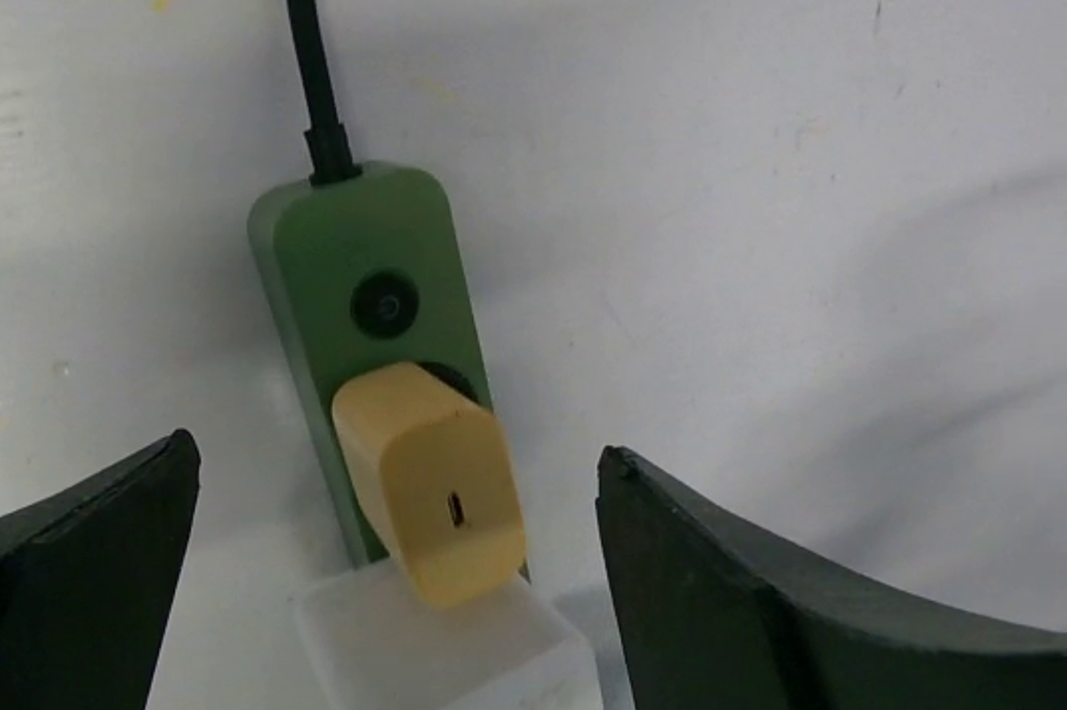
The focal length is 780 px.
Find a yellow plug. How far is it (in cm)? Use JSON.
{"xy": [423, 450], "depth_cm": 15.7}
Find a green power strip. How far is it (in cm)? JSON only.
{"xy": [357, 257], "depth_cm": 18.5}
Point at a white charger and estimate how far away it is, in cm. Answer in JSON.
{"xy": [466, 699], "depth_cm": 16.0}
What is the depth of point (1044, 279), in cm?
34.4
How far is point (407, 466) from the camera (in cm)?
15.6
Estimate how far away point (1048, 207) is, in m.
0.332
